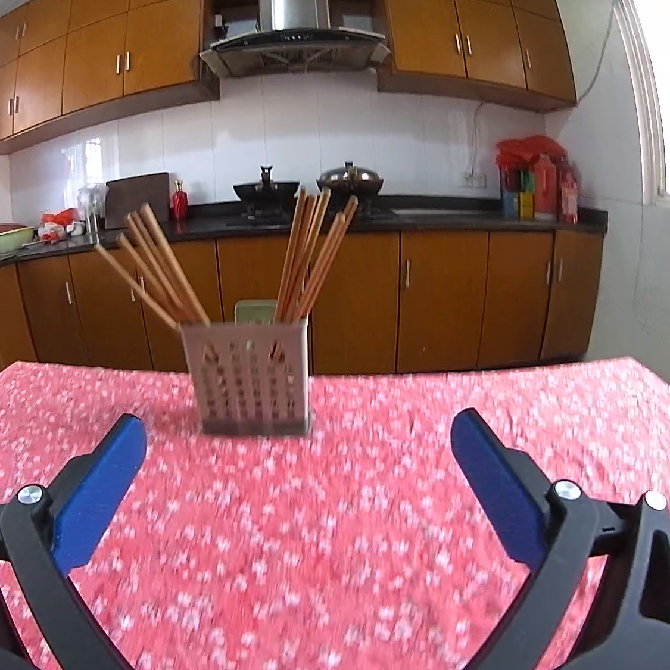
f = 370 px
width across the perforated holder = 0.129 meters
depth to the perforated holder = 0.387 meters
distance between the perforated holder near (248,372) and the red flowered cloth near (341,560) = 0.215 meters
